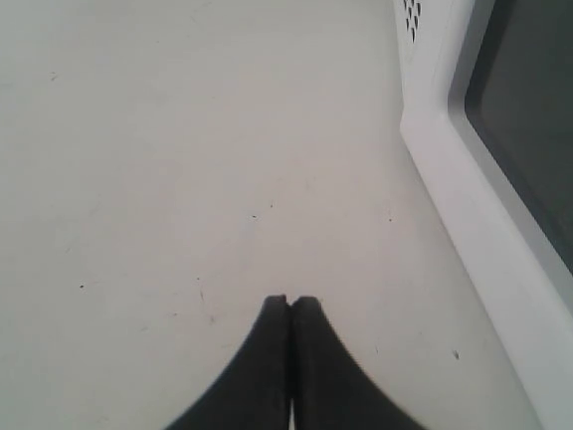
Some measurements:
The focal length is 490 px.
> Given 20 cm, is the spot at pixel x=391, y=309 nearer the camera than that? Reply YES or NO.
NO
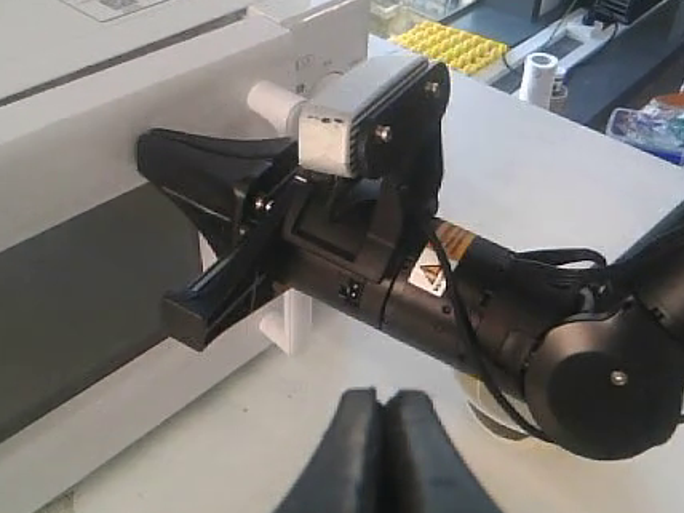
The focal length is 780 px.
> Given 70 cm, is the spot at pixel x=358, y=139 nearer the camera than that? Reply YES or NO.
YES
